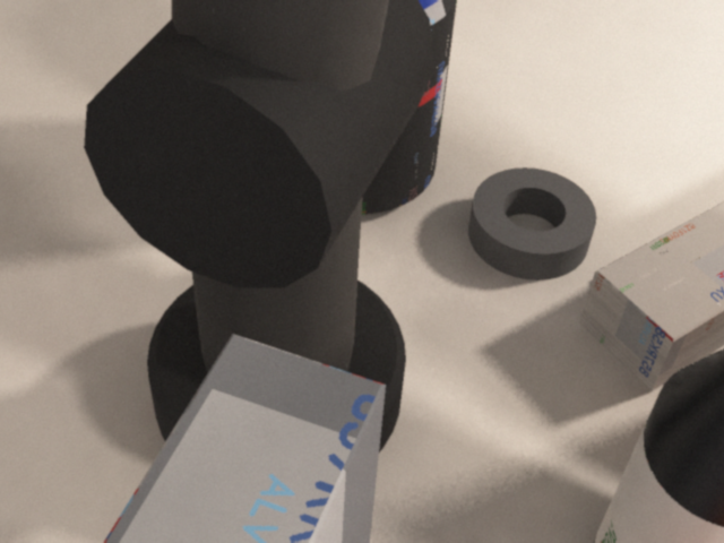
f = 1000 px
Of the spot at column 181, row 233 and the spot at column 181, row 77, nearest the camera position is the spot at column 181, row 77.
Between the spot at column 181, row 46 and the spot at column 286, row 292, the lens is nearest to the spot at column 181, row 46.
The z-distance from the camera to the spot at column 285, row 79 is 27.8 centimetres.
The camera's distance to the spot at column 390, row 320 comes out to 43.0 centimetres.
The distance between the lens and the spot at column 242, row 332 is 36.6 centimetres.
